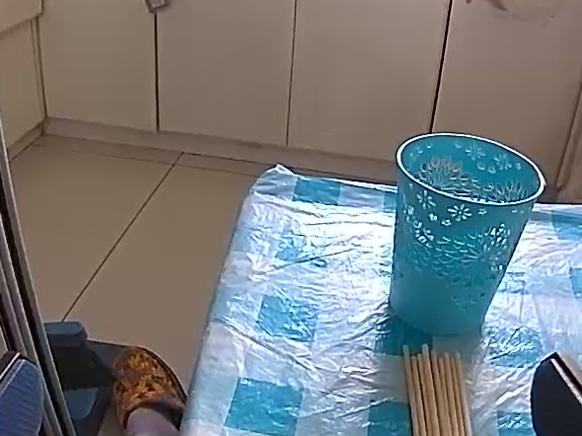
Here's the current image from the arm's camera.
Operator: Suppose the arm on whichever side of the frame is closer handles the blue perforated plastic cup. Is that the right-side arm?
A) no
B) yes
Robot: B
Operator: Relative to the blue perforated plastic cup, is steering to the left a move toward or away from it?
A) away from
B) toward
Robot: A
